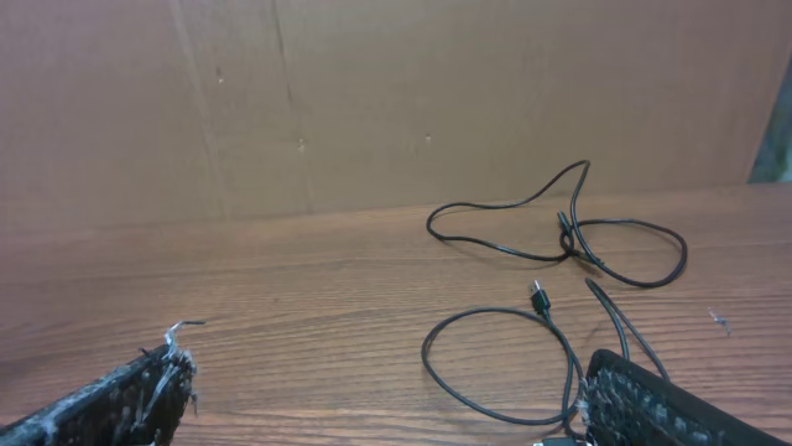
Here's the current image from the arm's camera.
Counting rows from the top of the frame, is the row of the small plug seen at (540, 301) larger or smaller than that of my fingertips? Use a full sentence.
The row number is smaller for the small plug seen at (540, 301).

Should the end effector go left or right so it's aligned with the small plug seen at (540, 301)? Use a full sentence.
To line up with the small plug seen at (540, 301), the gripper must shift right.

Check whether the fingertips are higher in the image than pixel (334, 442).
Yes.

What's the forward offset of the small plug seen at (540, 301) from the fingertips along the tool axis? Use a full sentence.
Looking down the gripper's axis, the fingertips are behind the small plug seen at (540, 301) by 24.0 cm.

